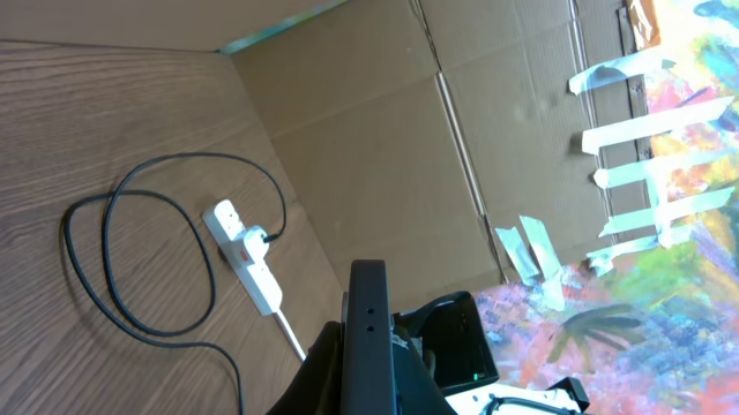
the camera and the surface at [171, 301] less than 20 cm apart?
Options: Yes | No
No

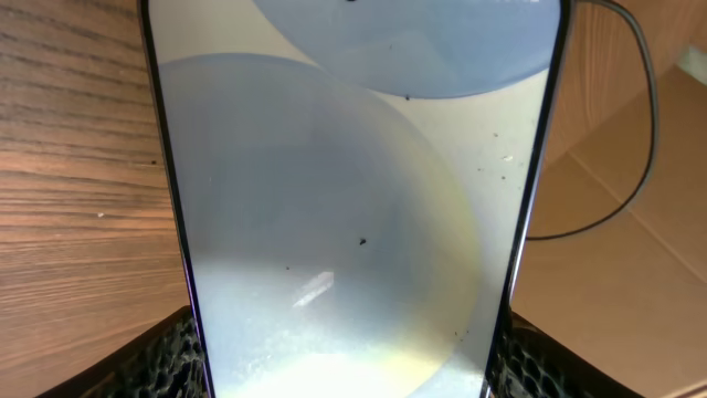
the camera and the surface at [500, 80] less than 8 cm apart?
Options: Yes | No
Yes

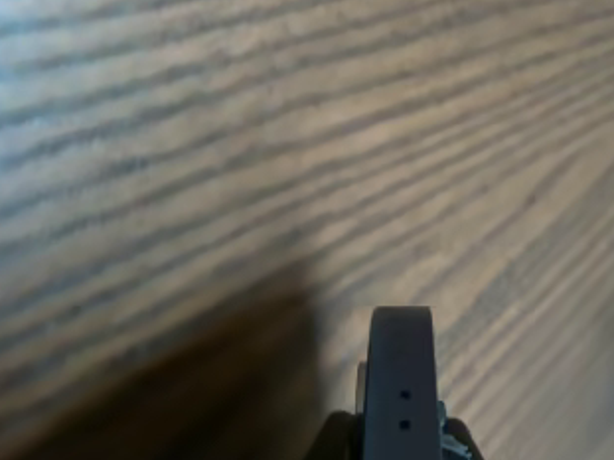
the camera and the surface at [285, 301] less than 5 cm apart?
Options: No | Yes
No

